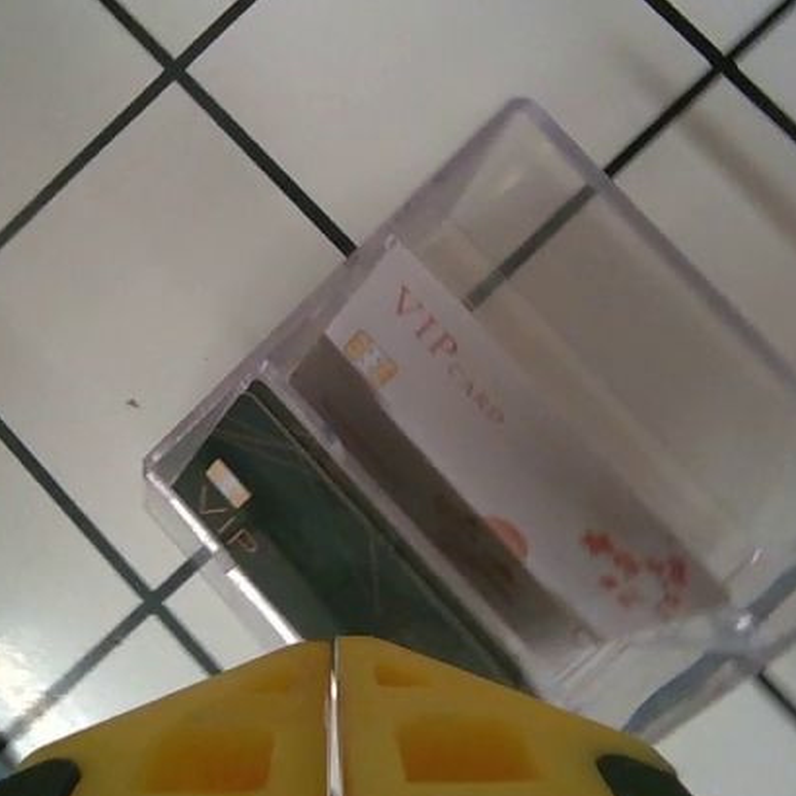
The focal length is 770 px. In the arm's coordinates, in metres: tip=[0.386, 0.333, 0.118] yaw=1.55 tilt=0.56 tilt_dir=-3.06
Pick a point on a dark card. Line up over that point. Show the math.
Dark card: at (337, 545)
Spot straight below the gripper: (350, 604)
Error right in the picture ≈ -0.002 m
Error up in the picture ≈ 0.011 m
Picture right, in the arm's axes = (cos(yaw), sin(yaw)) = (cos(1.55), sin(1.55)) = (0.021, 1.000)
Picture up, in the arm's axes = (-sin(yaw), cos(yaw)) = (-1.000, 0.021)
Move = error right × picture right + error up × picture up = -0.002 × (0.021, 1.000) + 0.011 × (-1.000, 0.021) = (-0.011, -0.002) m
Goal = tip + move = (0.386, 0.333) + (-0.011, -0.002) = (0.375, 0.331) m
Distance to move = √((-0.011)² + (-0.002)²) = 0.011 m
Lined up before moving (within 0.02 m)? 0.011 < 0.02, so yes
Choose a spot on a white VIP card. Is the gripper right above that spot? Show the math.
White VIP card: at (512, 458)
Spot straight below the gripper: (350, 604)
Error right in the picture ≈ 0.030 m
Error up in the picture ≈ 0.027 m
Picture right, in the arm's axes = (cos(yaw), sin(yaw)) = (cos(1.55), sin(1.55)) = (0.021, 1.000)
Picture up, in the arm's axes = (-sin(yaw), cos(yaw)) = (-1.000, 0.021)
Move = error right × picture right + error up × picture up = 0.030 × (0.021, 1.000) + 0.027 × (-1.000, 0.021) = (-0.026, 0.031) m
Goal = tip + move = (0.386, 0.333) + (-0.026, 0.031) = (0.360, 0.364) m
Distance to move = √((-0.026)² + 0.031²) = 0.040 m
Lined up (within 0.02 m)? 0.040 ≥ 0.02, so no
